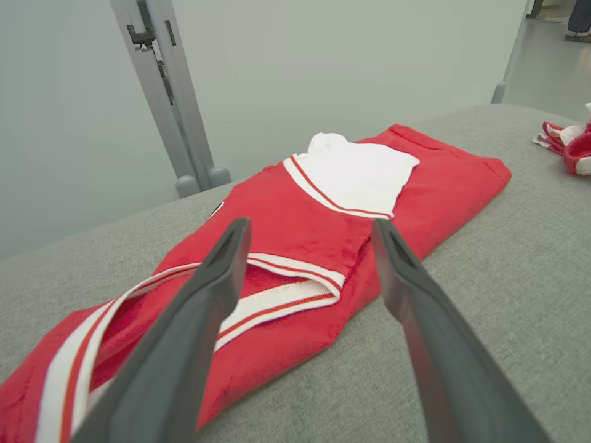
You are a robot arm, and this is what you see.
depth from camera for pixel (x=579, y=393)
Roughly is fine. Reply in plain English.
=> Approximately 15 cm.
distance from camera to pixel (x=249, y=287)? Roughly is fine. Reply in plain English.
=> Maybe 19 cm.
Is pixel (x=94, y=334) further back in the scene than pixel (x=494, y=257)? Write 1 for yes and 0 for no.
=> 0
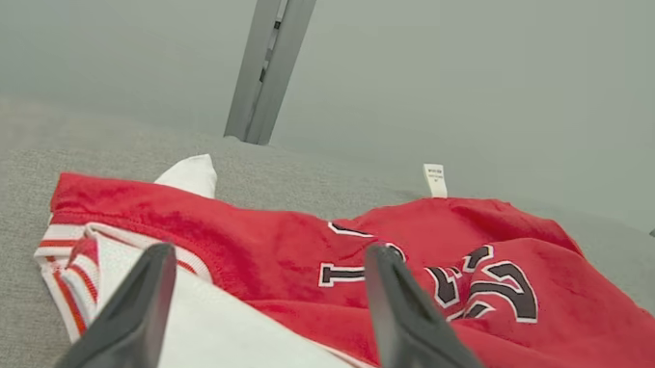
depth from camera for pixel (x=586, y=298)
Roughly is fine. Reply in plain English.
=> Approximately 33 cm.
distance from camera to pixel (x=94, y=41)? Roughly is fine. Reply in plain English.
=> Maybe 61 cm.
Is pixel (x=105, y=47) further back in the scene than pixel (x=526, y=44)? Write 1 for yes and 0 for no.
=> 0
